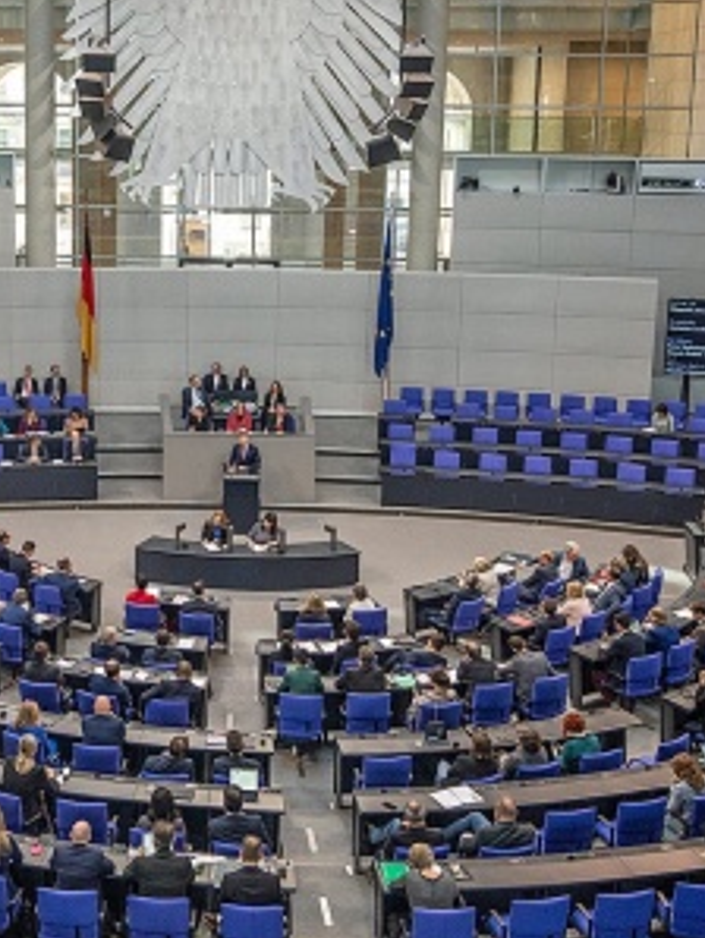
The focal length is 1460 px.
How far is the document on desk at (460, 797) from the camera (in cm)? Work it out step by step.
Endpoints: (432, 800), (479, 795)
Physical size ≈ 35.2 cm
Apparent size = √((479 − 432)² + (800 − 795)²) = 47 px
Depth = focal length × physical size ÷ apparent size = 1460 × 35.2 ÷ 47 = 1093.4 cm
